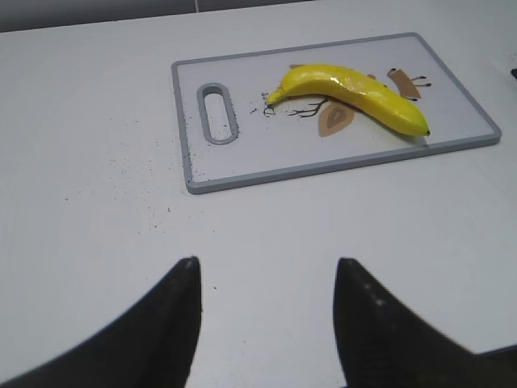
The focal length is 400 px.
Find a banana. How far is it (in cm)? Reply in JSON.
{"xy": [343, 84], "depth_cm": 47.6}
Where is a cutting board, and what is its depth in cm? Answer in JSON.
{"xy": [239, 143], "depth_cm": 46.3}
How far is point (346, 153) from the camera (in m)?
0.447
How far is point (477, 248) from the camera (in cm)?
37.1
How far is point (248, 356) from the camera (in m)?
0.319
